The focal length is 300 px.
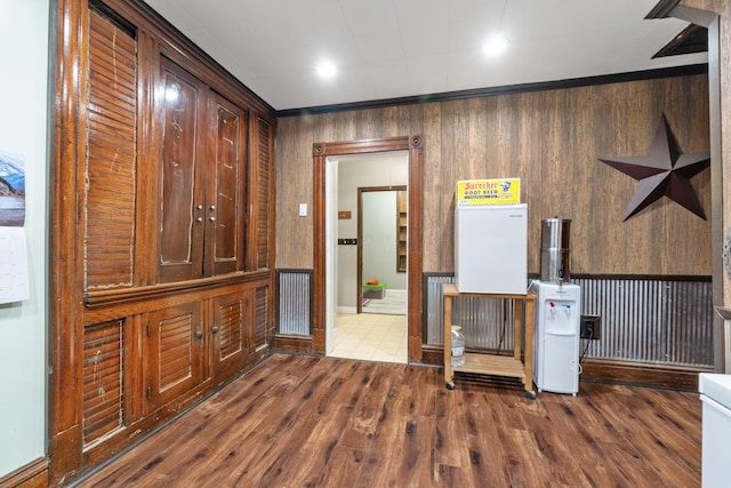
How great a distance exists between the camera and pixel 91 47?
1.50 m

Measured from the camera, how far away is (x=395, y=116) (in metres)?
2.91

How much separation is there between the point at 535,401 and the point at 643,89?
2.61 meters

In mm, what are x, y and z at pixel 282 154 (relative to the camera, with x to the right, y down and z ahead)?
(-872, -938, 3195)

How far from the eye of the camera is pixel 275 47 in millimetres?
2113

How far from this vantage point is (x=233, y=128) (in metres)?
2.59

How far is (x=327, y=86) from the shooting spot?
265 cm

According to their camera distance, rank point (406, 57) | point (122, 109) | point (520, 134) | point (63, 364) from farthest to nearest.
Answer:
point (520, 134)
point (406, 57)
point (122, 109)
point (63, 364)

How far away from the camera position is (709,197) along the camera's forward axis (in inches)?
91.5

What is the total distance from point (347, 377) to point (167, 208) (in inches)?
74.3

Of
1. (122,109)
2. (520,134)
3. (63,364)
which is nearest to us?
(63,364)

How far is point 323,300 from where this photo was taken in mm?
3105

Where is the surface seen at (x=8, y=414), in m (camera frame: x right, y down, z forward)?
(-1.46, 0.70, 1.24)

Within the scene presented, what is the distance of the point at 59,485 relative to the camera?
138 cm

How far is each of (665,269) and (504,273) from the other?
136cm

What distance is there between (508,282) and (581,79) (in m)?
1.82

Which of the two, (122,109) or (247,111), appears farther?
(247,111)

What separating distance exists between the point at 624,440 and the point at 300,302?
8.64ft

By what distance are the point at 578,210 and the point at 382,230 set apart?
325 cm

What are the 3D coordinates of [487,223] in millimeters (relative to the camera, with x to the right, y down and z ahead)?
(926, -157, 2311)

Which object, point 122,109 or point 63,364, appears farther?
point 122,109

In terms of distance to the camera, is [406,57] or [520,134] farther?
[520,134]

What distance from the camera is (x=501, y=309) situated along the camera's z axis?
274 centimetres
